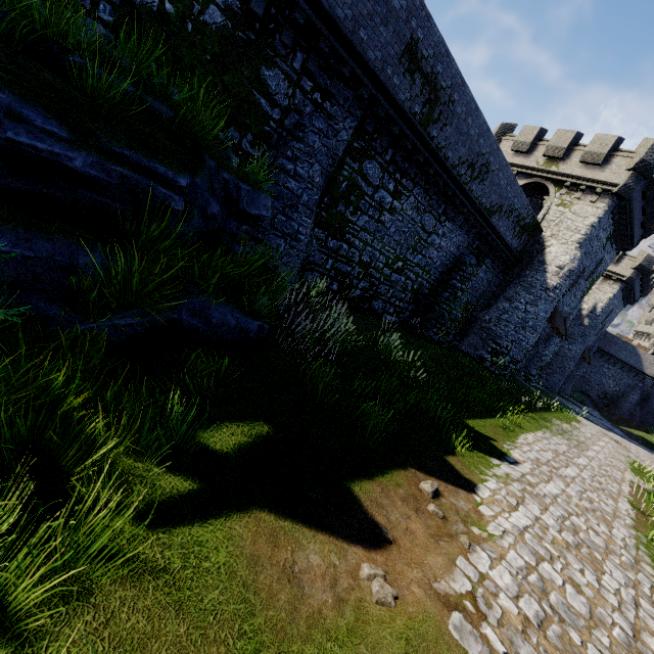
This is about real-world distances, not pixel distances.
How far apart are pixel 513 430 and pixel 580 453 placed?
4.88 m

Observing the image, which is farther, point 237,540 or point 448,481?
point 448,481

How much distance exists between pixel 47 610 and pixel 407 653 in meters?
2.44

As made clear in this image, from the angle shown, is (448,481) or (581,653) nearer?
(581,653)

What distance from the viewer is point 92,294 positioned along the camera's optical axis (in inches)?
144

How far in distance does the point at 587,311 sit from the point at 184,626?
46.6 metres

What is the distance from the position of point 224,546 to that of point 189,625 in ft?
2.05

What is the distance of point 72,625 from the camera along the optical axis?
1814 mm

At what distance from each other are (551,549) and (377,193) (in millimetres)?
12856

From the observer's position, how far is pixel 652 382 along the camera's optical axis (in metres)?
47.1

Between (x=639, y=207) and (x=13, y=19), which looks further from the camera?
(x=639, y=207)

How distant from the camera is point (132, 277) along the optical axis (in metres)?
4.07

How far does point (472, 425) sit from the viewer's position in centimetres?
904

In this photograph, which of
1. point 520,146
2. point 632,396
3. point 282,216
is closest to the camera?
point 282,216

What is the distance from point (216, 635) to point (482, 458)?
671 cm

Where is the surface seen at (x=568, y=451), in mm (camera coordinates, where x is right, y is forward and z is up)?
(8620, 11664, -4429)

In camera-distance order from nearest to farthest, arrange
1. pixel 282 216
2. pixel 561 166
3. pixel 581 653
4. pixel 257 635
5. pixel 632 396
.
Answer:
pixel 257 635
pixel 581 653
pixel 282 216
pixel 561 166
pixel 632 396

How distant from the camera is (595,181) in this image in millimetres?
21766

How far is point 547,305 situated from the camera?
22734 mm

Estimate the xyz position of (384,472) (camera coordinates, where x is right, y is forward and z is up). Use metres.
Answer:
(0.86, 4.90, -2.18)

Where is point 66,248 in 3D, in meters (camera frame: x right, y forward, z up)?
(-2.88, 3.62, 0.87)

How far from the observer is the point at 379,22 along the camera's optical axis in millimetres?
9992

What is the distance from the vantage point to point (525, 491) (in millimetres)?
6461
